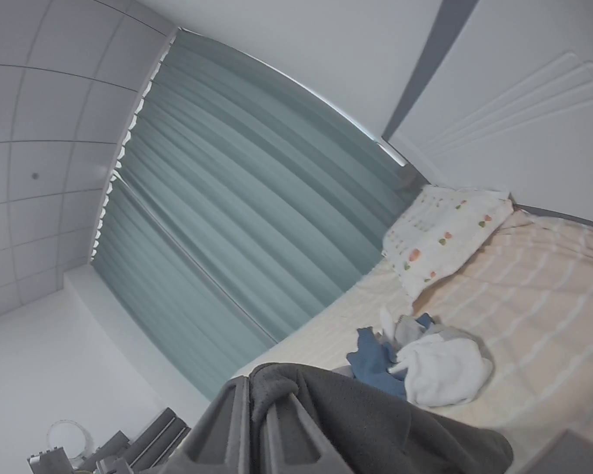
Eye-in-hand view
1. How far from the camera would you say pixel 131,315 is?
2.4 m.
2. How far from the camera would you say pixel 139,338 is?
2.3 m.
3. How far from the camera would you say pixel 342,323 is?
1.0 m.
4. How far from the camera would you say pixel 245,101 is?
1.6 m.
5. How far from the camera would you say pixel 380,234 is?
1.6 m.
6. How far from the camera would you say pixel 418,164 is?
1.0 m.
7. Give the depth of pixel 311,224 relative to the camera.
1.7 m.
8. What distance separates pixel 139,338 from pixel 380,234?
3.1 m.
